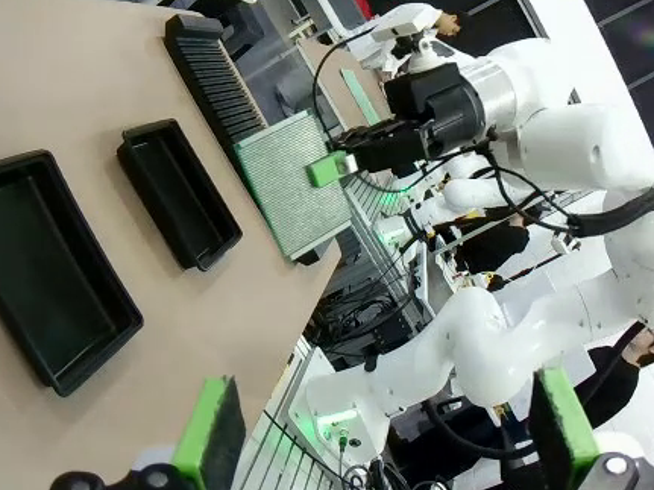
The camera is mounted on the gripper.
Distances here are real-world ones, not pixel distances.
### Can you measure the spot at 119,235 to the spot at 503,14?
463.0 centimetres

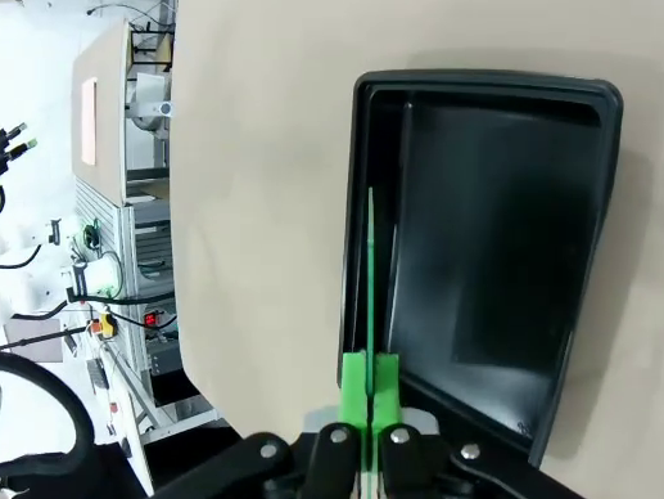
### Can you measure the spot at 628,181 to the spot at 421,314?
13.6 centimetres

